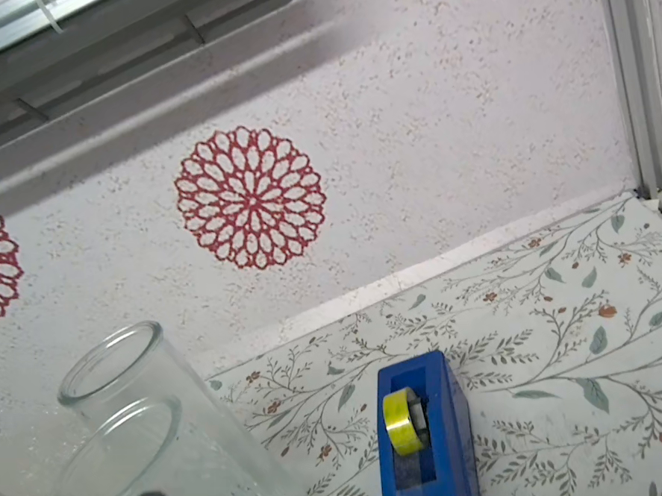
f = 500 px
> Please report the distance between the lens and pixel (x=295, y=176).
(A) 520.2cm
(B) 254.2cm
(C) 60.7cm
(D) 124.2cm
C
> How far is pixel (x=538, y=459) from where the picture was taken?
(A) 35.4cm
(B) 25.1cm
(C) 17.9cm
A
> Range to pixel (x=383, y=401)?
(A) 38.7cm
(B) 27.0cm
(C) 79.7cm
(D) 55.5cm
A
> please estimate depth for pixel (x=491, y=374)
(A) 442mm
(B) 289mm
A
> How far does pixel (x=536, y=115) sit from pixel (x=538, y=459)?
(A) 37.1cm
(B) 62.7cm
A
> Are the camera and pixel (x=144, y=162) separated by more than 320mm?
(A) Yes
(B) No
A
